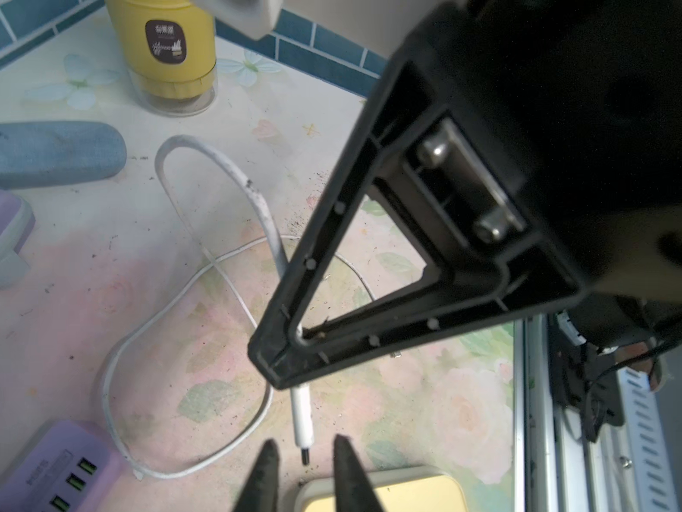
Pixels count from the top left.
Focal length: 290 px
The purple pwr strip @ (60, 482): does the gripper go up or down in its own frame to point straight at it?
down
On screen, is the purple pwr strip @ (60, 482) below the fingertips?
yes
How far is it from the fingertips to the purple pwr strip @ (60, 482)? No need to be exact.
196 mm
